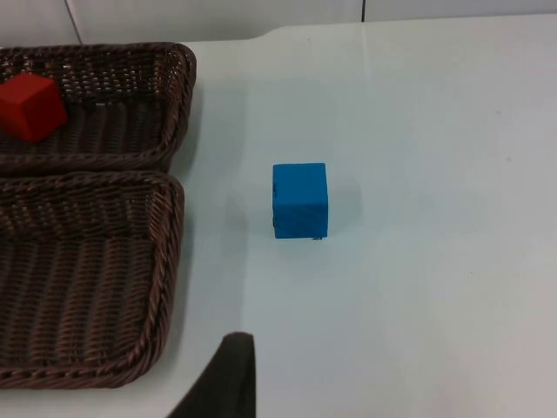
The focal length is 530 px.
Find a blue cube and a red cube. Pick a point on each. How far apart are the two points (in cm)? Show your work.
Blue cube: at (300, 199), depth ≈ 45.2 cm
Red cube: at (31, 106), depth ≈ 54.4 cm
Offset in the image plane ≈ 28.7 cm
Depth offset = 54.4 - 45.2 = 9.2 cm
Total distance = √(offset in the image plane² + depth offset²) = √(28.7² + 9.2²) = 30.1 cm
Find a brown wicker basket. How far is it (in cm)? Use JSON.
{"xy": [90, 239], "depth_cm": 48.7}
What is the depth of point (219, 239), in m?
0.491
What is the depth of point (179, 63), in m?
0.572
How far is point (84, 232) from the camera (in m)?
0.487
